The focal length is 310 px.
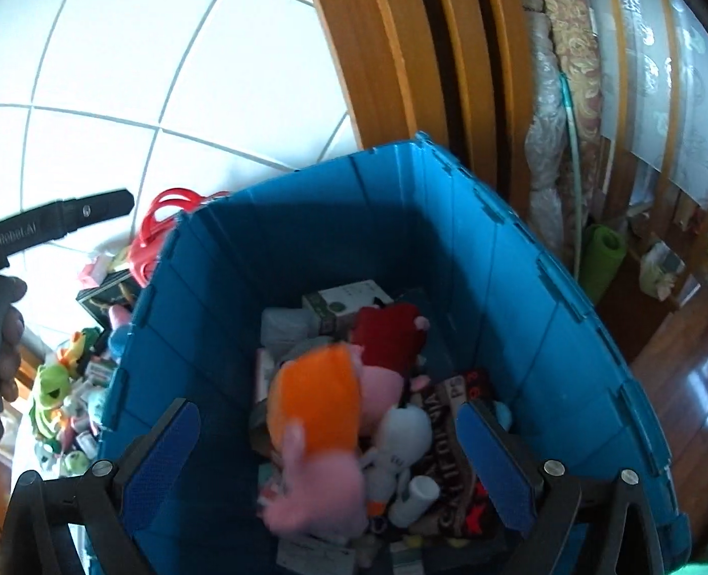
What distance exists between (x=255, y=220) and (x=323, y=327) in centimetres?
20.4

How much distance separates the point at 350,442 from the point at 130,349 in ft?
0.760

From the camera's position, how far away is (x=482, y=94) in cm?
59.3

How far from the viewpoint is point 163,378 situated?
0.276 metres

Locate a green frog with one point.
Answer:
(51, 388)

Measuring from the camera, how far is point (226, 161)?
27.34 inches

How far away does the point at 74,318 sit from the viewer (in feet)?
2.622

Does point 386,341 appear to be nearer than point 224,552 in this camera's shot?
No

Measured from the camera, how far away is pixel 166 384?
0.912 ft

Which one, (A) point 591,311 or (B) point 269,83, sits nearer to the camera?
(A) point 591,311

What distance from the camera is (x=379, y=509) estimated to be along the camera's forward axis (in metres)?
0.266

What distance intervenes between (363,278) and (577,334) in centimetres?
43.5

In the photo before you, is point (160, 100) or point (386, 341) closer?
point (386, 341)

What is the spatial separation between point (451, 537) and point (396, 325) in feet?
0.915

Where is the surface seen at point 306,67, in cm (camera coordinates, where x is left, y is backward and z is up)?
(9.8, -59.8, 52.6)

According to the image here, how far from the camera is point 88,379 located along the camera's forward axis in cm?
54.0

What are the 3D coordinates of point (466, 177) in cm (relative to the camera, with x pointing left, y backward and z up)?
(-12.4, -31.0, 12.0)

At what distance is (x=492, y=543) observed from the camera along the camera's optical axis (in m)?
0.262

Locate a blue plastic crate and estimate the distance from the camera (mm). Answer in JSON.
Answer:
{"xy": [561, 319], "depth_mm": 192}
